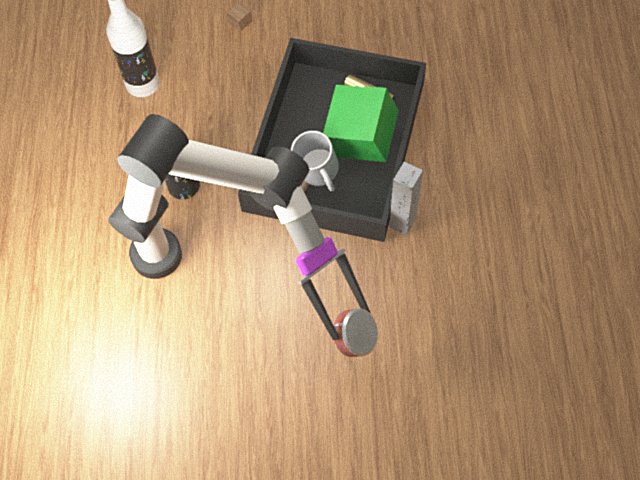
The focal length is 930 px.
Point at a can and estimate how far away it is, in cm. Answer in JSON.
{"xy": [356, 332], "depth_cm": 163.4}
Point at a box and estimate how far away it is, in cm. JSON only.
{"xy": [361, 122], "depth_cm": 182.3}
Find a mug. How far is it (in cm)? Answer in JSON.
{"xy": [315, 156], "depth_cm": 190.7}
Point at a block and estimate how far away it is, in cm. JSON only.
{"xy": [239, 16], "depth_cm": 208.5}
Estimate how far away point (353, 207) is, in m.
1.897
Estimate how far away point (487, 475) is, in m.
1.649
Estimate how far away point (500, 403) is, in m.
1.707
